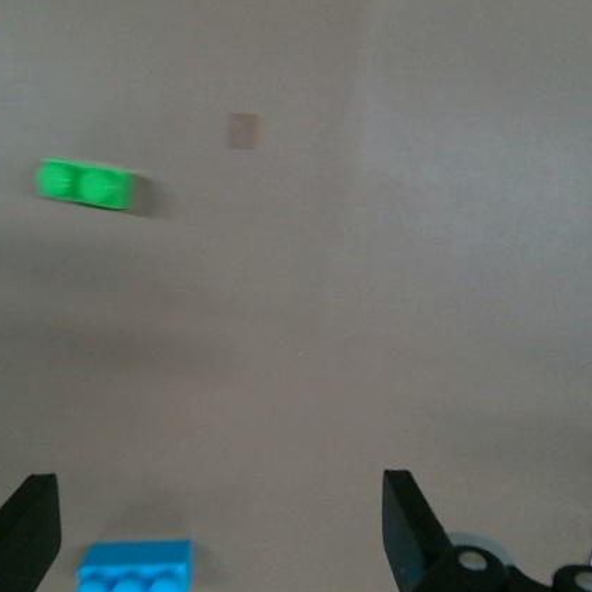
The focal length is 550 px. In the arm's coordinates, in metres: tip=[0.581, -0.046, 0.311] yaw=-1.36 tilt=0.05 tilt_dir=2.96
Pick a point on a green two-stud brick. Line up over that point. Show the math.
Green two-stud brick: at (66, 181)
Going straight down, the gripper lands at: (254, 296)
Gap right in the image: about -0.141 m
Gap up in the image: about 0.101 m
Image right, in the arm's axes = (cos(yaw), sin(yaw)) = (cos(-1.36), sin(-1.36)) = (0.209, -0.978)
Image up, in the arm's axes = (-sin(yaw), cos(yaw)) = (0.978, 0.209)
Move = gap right * image right + gap up * image up = -0.141 * (0.209, -0.978) + 0.101 * (0.978, 0.209) = (0.069, 0.159) m
Target = tip + move = (0.581, -0.046) + (0.069, 0.159) = (0.650, 0.113) m
Distance to move = sqrt(0.069^2 + 0.159^2) = 0.173 m
Lined up before the move (within 0.02 m)? 0.173 >= 0.02, so no
